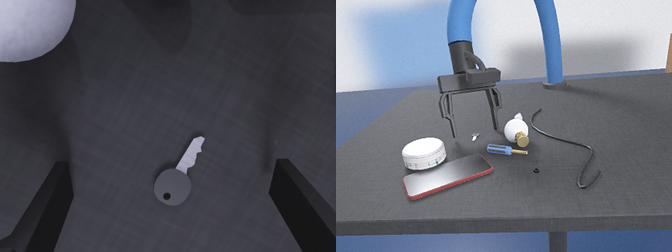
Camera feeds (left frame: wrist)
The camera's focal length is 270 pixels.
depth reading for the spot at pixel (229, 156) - 14.8 cm
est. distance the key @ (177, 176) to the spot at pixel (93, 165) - 4.4 cm
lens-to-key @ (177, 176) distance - 14.2 cm
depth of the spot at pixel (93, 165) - 13.8 cm
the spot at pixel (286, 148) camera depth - 15.2 cm
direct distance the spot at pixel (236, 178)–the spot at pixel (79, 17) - 11.7 cm
